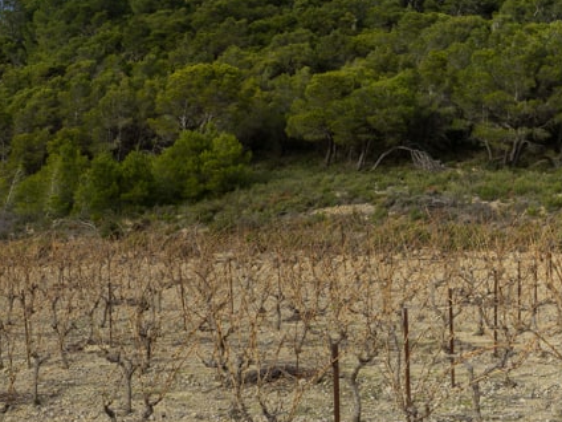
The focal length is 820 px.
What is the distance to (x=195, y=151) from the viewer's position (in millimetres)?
30531

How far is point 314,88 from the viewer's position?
3323 cm

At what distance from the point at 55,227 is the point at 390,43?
63.5 ft

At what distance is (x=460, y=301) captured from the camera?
1220 centimetres

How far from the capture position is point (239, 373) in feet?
21.9

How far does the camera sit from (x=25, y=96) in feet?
131

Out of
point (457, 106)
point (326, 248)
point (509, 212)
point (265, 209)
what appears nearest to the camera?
point (326, 248)

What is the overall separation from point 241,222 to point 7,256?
26.6 ft

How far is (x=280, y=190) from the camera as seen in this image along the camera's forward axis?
29.6 meters

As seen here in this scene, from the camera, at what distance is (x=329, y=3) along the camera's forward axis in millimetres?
51143

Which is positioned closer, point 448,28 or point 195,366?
point 195,366

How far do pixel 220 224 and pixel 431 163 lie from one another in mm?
9991

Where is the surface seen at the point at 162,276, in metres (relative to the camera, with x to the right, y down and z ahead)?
(-1.92, 1.06, 13.24)

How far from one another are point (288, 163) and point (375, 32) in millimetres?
10759

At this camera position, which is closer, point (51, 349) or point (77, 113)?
point (51, 349)

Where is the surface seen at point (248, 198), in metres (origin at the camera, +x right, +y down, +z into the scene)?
(-1.15, -0.45, 28.80)

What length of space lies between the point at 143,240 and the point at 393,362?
13146 millimetres

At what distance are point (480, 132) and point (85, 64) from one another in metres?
22.4

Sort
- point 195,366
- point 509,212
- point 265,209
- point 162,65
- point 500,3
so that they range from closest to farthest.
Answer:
1. point 195,366
2. point 509,212
3. point 265,209
4. point 162,65
5. point 500,3

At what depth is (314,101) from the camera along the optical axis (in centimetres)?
3328

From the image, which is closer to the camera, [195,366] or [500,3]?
[195,366]

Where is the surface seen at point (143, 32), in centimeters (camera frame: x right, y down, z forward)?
(-826, -1072, 4867)

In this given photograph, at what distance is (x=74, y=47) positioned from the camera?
161 ft
